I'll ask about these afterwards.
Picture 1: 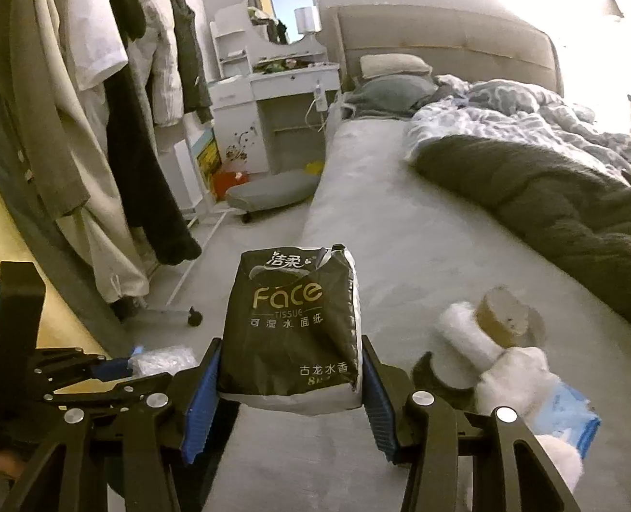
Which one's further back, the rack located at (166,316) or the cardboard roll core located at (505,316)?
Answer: The rack
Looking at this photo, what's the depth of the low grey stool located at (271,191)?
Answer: ~137.9 centimetres
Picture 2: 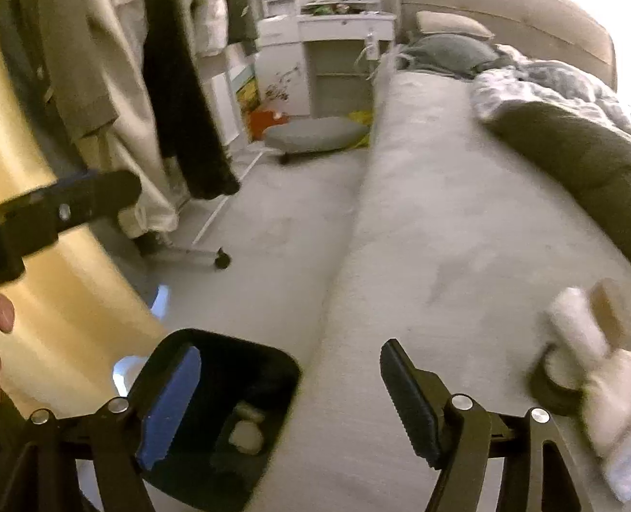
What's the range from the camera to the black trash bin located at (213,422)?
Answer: ~48.4 centimetres
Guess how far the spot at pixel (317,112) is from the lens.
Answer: ~161.4 centimetres
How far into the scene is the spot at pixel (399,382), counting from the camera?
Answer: ~9.3 centimetres
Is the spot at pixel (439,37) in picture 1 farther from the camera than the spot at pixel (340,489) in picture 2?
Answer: Yes
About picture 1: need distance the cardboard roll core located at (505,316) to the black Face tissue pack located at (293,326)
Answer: ~17.2 centimetres
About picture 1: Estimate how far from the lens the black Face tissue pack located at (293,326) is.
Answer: ~10.8 centimetres
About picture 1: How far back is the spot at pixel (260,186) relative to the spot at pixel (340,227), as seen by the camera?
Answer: ~100.7 centimetres
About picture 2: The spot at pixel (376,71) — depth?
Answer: ~124.2 centimetres
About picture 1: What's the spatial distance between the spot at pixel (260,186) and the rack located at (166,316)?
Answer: ~79.4 centimetres
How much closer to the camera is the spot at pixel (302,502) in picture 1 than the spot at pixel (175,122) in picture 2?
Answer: 35.1 centimetres
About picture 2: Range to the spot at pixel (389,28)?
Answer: ~110.2 centimetres
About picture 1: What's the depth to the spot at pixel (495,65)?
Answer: ~121.6 centimetres
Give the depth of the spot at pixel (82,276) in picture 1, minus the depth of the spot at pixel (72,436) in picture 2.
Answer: 52.3 centimetres
